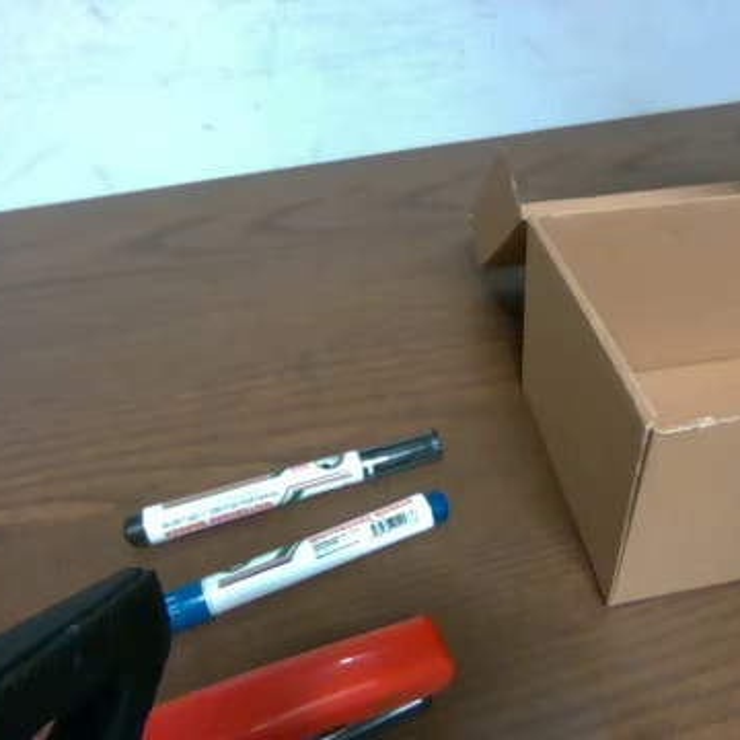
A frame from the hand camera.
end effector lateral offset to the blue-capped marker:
Left by 27 mm.
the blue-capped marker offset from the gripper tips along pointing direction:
151 mm.
